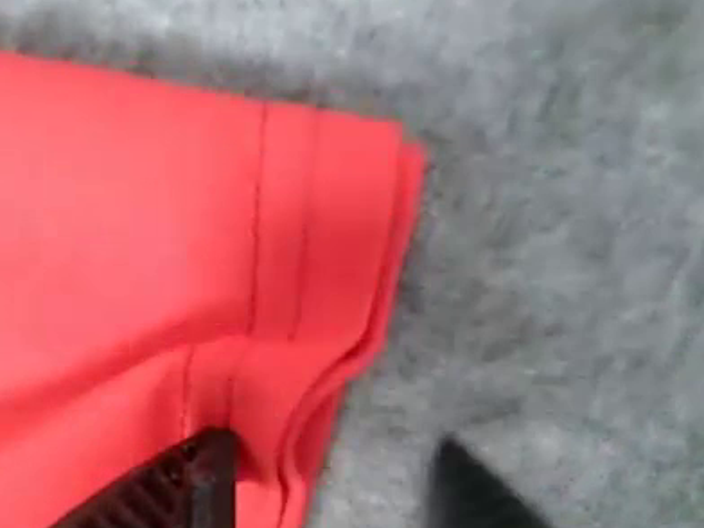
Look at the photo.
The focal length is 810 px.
Looking through the camera, the point at [595, 480] is about 5 in away.
Seen from the camera, the point at [681, 498] lies at a depth of 5 in.
In this image, the depth of the point at [498, 135] is roughly 5 in.
By my estimate, the point at [426, 413] is 5 in from the camera.
The point at [354, 333] is at a depth of 5 in.
